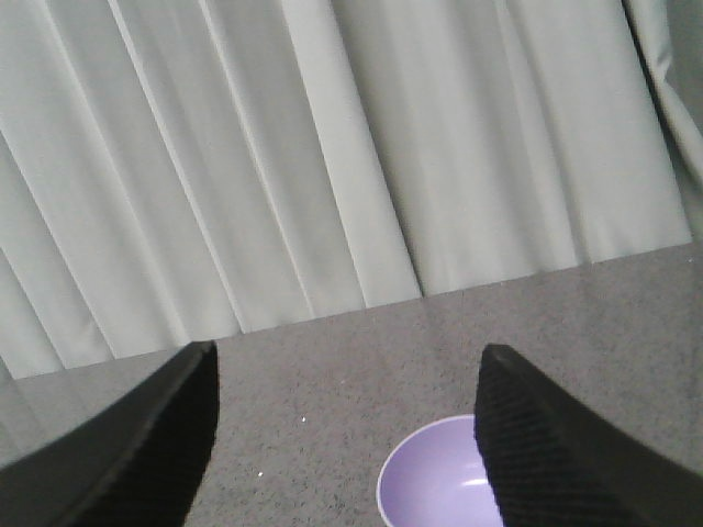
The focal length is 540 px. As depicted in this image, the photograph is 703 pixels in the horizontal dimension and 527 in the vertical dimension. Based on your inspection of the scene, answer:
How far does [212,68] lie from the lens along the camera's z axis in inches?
30.92

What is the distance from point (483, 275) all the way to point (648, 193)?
0.247 m

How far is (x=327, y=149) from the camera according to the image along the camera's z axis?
2.595 ft

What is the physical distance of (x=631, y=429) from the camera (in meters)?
0.476

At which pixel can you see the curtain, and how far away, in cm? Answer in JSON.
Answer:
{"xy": [328, 165], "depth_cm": 80.1}

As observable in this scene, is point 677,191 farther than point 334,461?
Yes

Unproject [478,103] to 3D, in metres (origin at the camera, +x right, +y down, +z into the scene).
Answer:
(0.175, -0.196, 0.742)

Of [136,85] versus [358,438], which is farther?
[136,85]

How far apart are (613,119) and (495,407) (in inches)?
28.08

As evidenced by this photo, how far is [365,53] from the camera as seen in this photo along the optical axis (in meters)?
0.756

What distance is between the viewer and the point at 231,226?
0.877 meters

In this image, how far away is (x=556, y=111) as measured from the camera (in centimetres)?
73.5

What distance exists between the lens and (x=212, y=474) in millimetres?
608

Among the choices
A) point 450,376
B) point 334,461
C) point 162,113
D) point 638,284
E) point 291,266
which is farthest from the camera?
point 291,266

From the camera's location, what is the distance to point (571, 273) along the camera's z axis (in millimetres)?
770

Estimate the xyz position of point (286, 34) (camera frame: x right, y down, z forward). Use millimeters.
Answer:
(-90, -297, 761)

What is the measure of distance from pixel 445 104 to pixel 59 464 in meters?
0.739

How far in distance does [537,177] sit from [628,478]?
0.745 metres
